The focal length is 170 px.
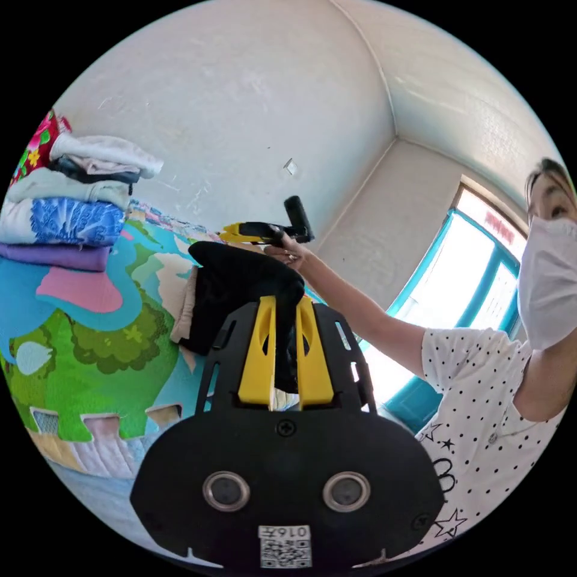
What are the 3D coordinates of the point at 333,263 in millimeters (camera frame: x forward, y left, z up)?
(2355, -634, 422)

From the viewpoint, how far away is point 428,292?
1.84 metres

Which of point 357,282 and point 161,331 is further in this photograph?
point 357,282

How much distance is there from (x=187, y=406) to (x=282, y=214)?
1739 mm

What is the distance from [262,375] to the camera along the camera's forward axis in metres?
0.07

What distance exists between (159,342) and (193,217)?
3.799 feet

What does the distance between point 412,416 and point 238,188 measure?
3425 millimetres

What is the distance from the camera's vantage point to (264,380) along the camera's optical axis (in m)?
0.07

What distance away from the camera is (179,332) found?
9.65 inches

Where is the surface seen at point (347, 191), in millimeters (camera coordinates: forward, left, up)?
(2030, -809, 1417)

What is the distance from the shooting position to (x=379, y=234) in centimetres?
201.8

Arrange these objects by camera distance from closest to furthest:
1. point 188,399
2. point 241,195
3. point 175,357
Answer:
1. point 188,399
2. point 175,357
3. point 241,195

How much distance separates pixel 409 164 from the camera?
1.72 metres

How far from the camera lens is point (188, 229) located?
94.7cm

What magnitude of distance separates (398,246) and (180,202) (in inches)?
93.67

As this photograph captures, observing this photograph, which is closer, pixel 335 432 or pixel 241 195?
pixel 335 432

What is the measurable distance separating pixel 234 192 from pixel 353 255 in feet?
5.61

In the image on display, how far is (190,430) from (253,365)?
0.127 feet

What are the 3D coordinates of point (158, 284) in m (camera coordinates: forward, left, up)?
(0.350, 0.330, 0.021)

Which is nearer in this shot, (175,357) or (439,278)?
(175,357)

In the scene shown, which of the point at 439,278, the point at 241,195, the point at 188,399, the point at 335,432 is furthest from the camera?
the point at 439,278

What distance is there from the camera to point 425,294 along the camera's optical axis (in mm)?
1868

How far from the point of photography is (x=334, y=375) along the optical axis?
6.7cm
